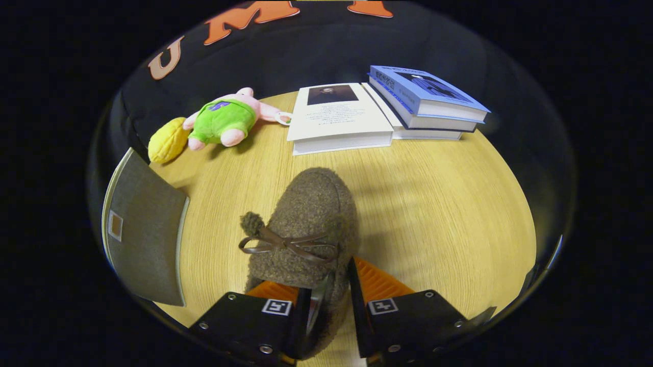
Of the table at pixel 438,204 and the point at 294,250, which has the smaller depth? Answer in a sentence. I'd say the point at 294,250.
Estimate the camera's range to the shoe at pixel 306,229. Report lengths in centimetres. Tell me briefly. About 12.1 centimetres from the camera.
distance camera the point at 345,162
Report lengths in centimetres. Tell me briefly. Roughly 24.8 centimetres from the viewpoint.
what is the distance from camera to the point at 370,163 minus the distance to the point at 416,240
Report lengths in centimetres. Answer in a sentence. Depth difference is 7.0 centimetres.
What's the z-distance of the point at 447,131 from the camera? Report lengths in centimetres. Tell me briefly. Estimated at 23.7 centimetres.
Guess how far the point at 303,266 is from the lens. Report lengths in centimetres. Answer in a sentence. That's 10.0 centimetres.
